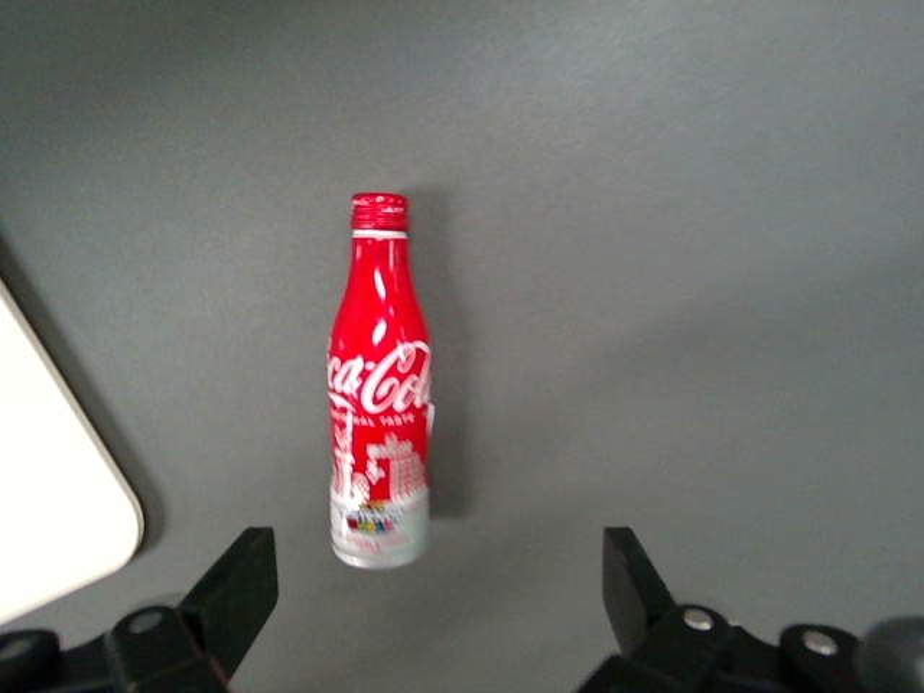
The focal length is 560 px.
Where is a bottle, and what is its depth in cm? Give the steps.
Pixel: (380, 342)
Endpoints: (374, 192), (384, 566)
Apparent span = √((384 - 374)² + (566 - 192)²) = 374 px
Physical span ≈ 18.3 cm
Depth = focal length · physical span / apparent span = 560 · 18.3 / 374 = 27.4 cm
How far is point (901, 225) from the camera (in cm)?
28.0
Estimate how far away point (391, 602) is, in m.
0.333
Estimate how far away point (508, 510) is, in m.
0.318
